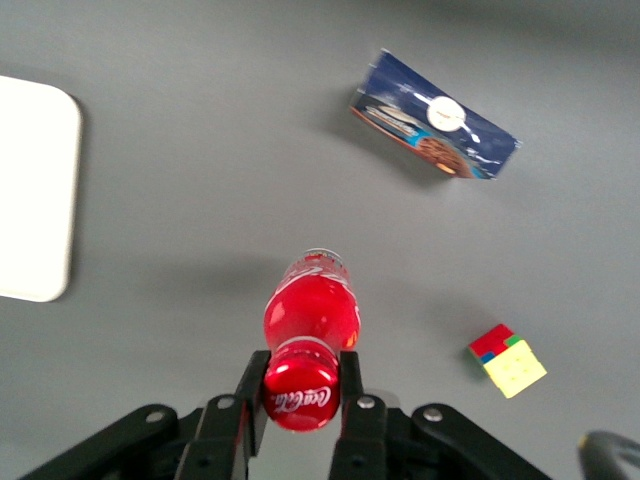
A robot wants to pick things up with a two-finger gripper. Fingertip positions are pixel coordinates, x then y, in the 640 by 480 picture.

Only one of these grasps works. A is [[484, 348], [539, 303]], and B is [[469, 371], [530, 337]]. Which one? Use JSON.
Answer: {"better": "B", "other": "finger_hits_object"}

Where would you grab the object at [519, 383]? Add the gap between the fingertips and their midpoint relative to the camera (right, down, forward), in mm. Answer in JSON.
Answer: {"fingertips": [[478, 375], [528, 341]], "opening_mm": 78, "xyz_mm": [230, 153, 494]}

